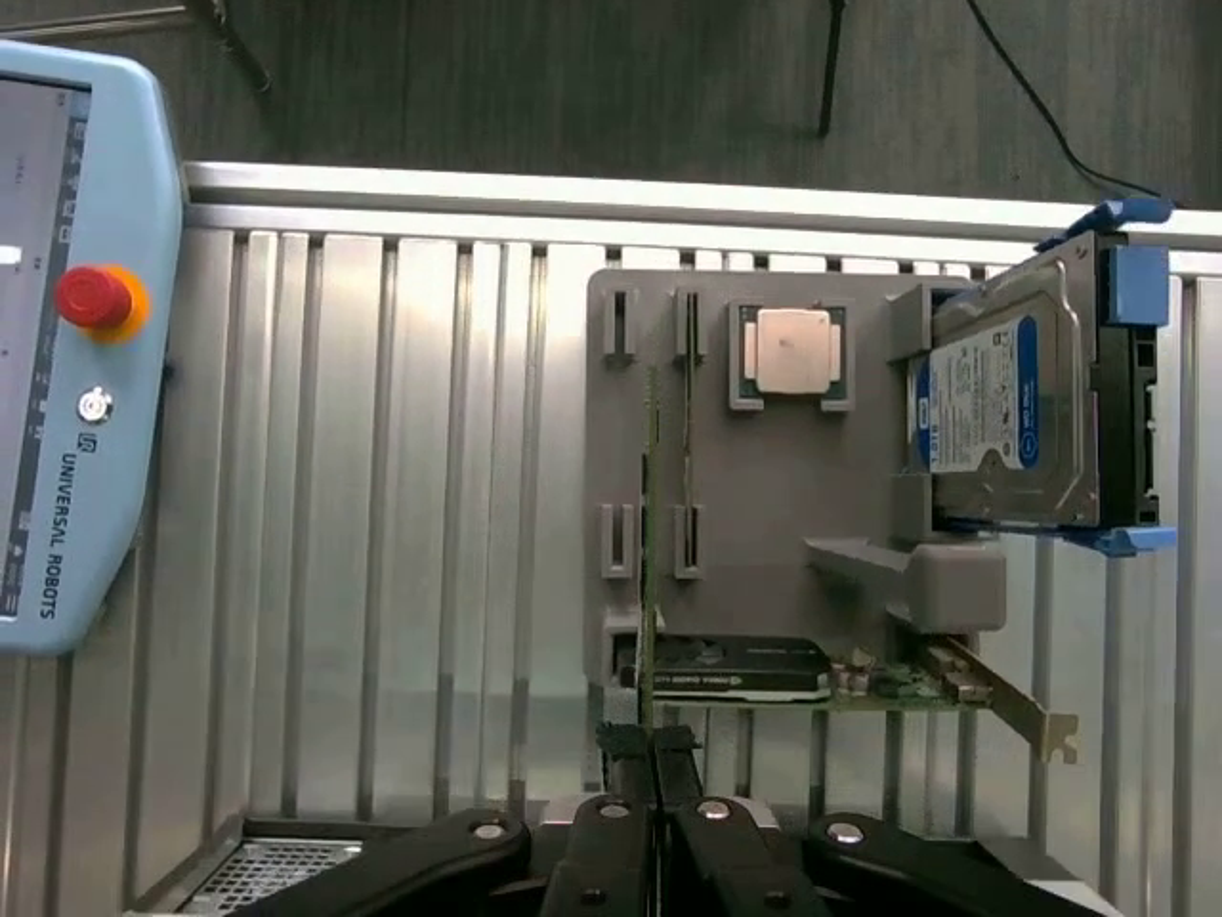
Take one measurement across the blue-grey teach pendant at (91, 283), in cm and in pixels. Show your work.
Physical span ≈ 27.9 cm
Edges: (91, 54), (91, 623)
Apparent span = 623 − 54 = 569 px
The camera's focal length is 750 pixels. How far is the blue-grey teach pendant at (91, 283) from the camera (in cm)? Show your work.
Distance from the camera = focal length × physical span / apparent span = 750 × 27.9 / 569 = 36.8 cm
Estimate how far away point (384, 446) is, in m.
0.397
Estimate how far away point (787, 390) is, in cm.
38.1
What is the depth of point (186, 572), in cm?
39.1
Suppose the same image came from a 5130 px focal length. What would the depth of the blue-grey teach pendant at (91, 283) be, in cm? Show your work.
Distance from the camera = focal length × physical span / apparent span = 5130 × 27.9 / 569 = 251.5 cm
